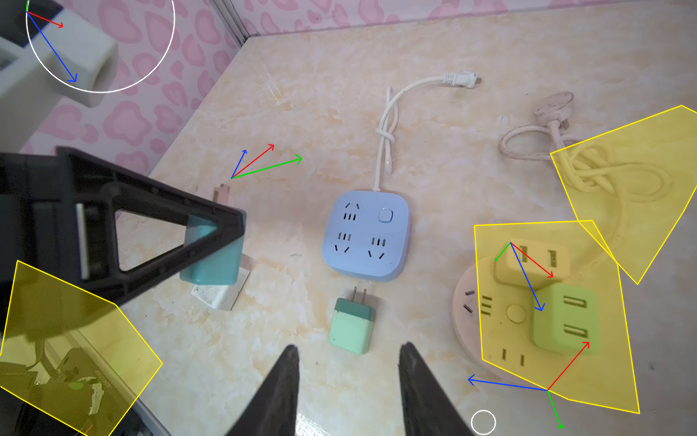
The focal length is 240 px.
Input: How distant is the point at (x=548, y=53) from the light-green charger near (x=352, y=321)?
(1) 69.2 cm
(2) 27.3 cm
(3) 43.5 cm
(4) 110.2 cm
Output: (3)
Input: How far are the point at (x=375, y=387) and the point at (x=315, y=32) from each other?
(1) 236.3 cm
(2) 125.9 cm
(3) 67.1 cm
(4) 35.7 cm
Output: (3)
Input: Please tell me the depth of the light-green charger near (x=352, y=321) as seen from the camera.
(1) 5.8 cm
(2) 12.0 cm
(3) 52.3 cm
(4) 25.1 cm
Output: (4)
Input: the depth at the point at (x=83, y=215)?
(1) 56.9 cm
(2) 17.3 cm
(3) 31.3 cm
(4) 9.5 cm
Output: (4)
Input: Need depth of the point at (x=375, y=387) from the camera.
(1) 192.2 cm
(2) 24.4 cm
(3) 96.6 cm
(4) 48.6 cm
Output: (2)
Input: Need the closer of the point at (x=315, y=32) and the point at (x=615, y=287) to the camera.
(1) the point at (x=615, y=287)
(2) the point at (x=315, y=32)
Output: (1)
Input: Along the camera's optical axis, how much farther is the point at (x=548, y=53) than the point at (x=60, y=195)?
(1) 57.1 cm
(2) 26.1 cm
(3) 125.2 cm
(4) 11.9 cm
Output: (2)
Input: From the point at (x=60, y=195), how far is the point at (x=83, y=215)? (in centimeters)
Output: 0.9 cm
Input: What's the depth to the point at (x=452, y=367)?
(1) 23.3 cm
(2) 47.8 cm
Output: (1)
